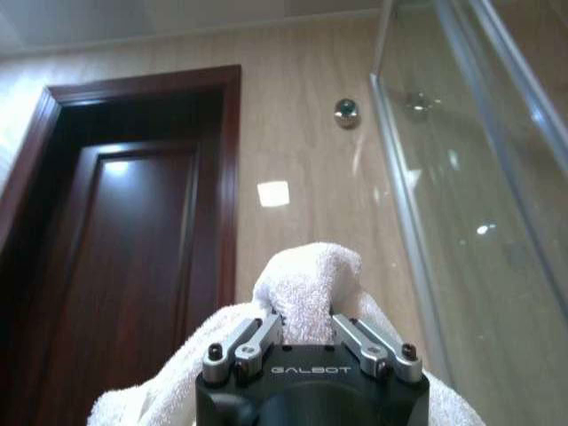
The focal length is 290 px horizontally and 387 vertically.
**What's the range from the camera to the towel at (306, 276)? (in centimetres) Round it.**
19 cm

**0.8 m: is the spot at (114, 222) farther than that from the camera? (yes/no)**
Yes

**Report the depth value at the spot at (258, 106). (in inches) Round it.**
42 in

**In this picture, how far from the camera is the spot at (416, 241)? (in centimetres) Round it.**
79 cm

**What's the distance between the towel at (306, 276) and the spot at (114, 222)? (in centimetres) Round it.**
103 cm

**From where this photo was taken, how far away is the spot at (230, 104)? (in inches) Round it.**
42 in

